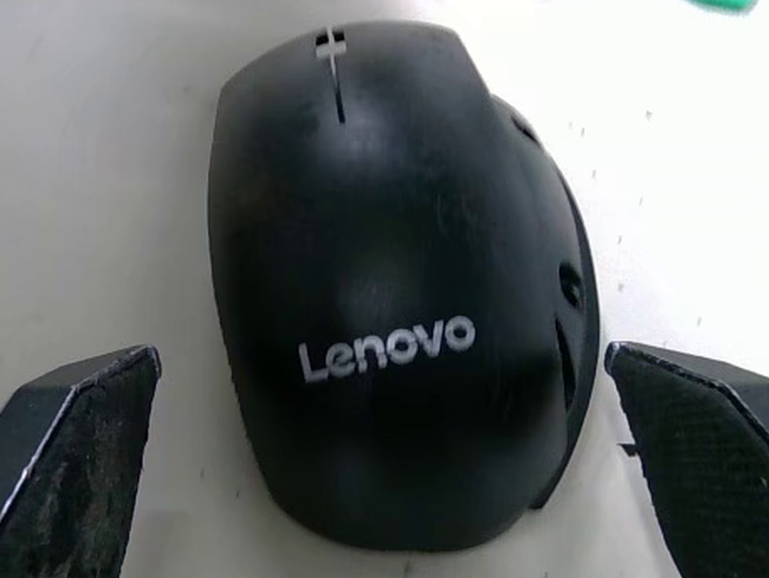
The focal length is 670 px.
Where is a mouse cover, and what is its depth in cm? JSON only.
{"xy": [398, 372], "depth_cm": 9.7}
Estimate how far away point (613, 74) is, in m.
0.20
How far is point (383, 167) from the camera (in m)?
0.11
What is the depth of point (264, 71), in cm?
13.3
